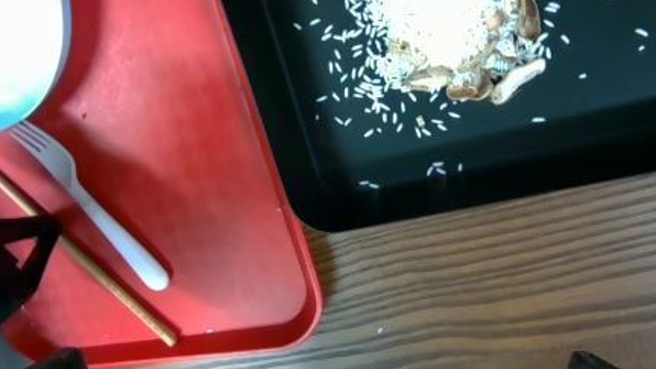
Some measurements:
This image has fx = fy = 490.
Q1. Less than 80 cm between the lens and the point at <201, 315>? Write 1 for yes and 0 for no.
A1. 1

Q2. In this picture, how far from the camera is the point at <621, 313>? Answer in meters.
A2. 0.316

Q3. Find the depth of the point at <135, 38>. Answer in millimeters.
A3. 320

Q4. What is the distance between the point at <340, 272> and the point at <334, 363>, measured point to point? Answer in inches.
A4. 3.2

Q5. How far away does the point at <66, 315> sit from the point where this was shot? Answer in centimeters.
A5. 41.9

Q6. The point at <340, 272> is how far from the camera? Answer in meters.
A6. 0.349

